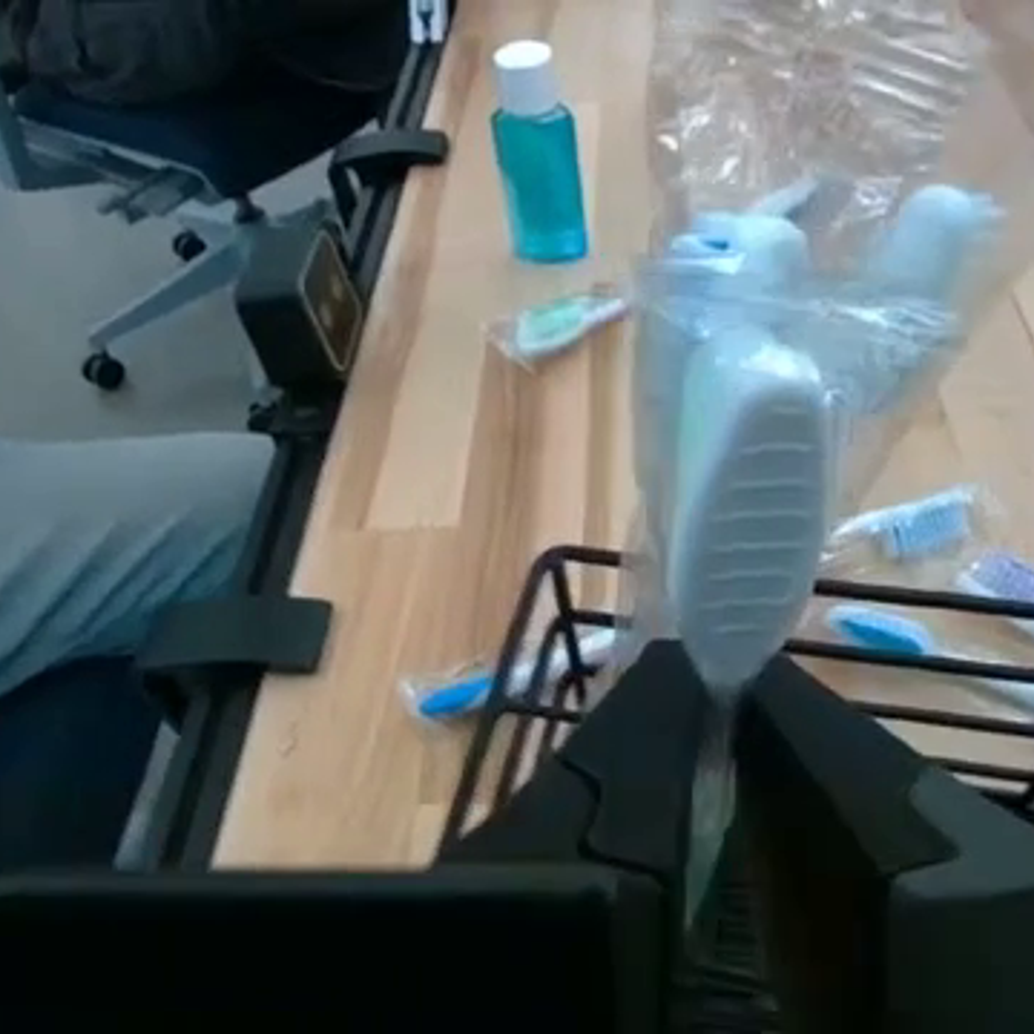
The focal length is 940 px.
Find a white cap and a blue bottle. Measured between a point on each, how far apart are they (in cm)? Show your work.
White cap: pixel (524, 58), depth: about 36.1 cm
Blue bottle: pixel (529, 124), depth: about 37.4 cm
Offset in the image plane: about 2.0 cm
Depth offset = 37.4 - 36.1 = 1.3 cm
Straight-line distance = sqrt(offset in the image plane^2 + depth offset^2) = sqrt(2.0^2 + 1.3^2) = 2.4 cm
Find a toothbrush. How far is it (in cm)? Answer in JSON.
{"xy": [874, 630], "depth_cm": 27.8}
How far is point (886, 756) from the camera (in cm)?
7.5
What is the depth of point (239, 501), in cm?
69.5
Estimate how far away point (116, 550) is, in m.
0.653
